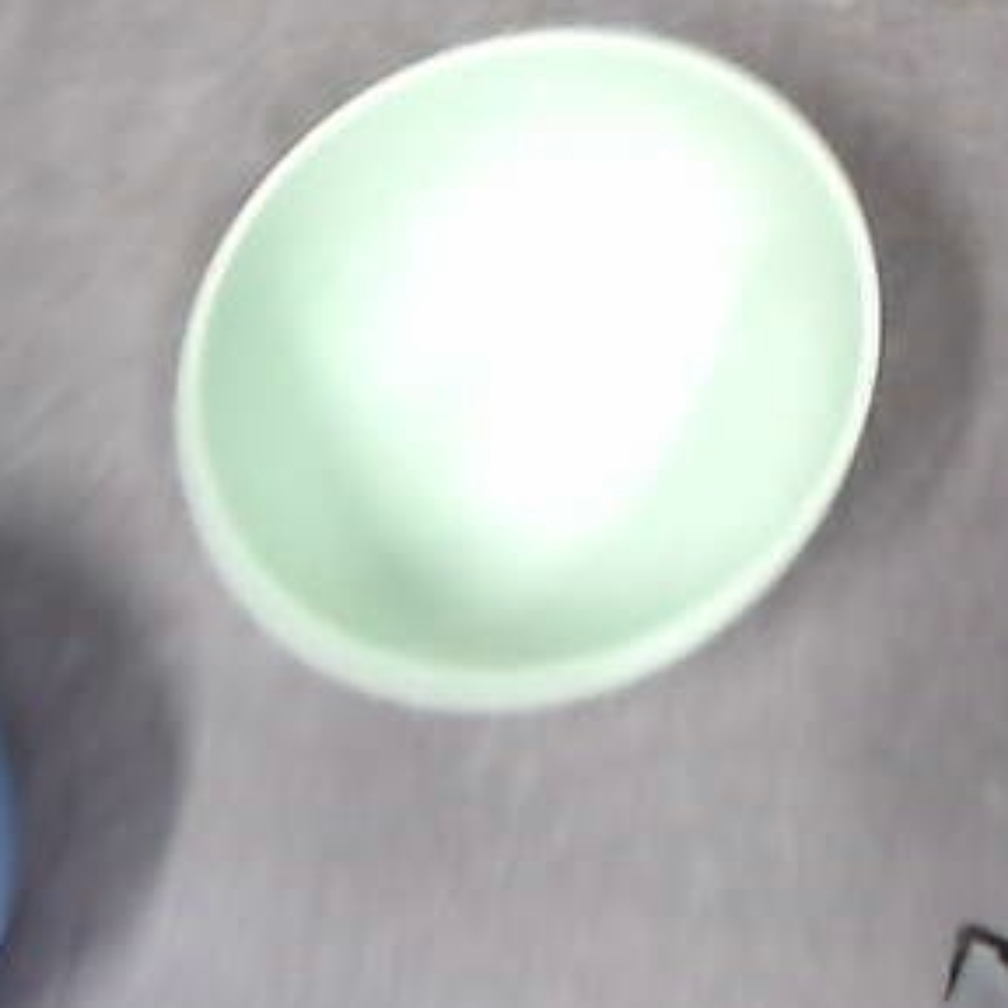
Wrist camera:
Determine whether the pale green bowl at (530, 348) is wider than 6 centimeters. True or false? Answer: true
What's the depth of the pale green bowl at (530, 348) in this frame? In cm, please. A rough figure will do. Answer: about 36 centimeters
